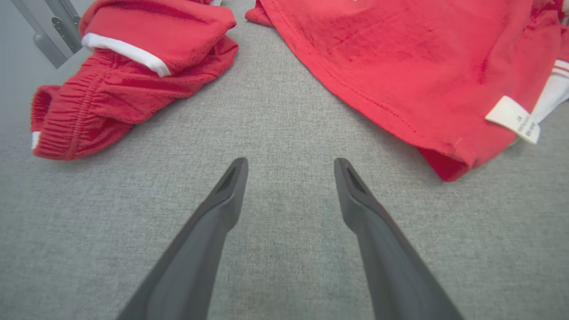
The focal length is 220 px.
1. Which one is more distant from the lens: the surface at (330,60) or the surface at (432,132)?
the surface at (330,60)
2. please estimate depth for the surface at (210,229)
A rough figure will do.
~7 cm
3. Can you tell how far the surface at (75,185) is from the camera? A rough figure will do.
~13 cm
4. Along the viewing direction, how far away is the surface at (91,181)? A rough figure will do.
~14 cm
5. Am I right that the surface at (279,18) is closer to the camera than the surface at (87,240), or not? Write 1 for yes and 0 for no.
0
6. Say how far the surface at (210,229) is from the surface at (87,240). A rough figure will do.
~10 cm
7. Quick check: how far is the surface at (279,18) from the surface at (91,181)? A rough figure will do.
~22 cm
